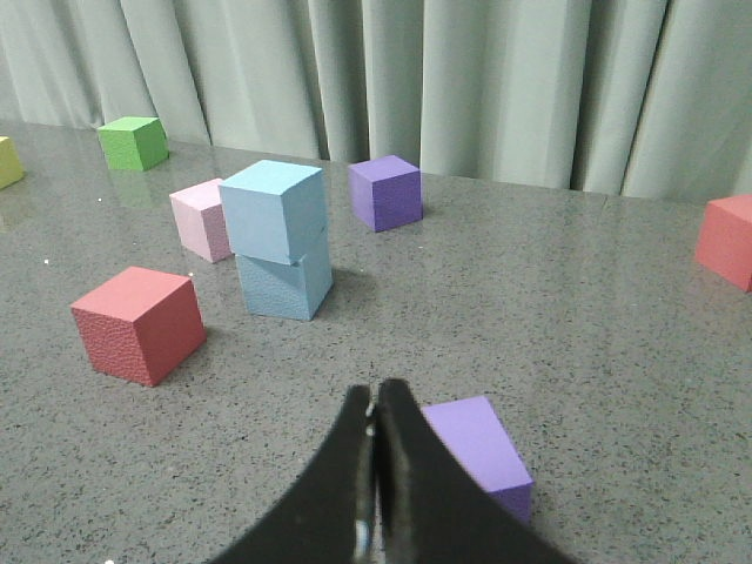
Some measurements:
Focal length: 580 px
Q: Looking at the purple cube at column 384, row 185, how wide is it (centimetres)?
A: about 7.9 centimetres
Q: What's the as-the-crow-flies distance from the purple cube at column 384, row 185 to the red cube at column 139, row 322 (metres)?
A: about 0.295 metres
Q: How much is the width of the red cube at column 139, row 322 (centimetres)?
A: about 9.0 centimetres
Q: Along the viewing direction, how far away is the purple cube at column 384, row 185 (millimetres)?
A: about 608 millimetres
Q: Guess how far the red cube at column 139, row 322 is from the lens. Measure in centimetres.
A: about 40.6 centimetres
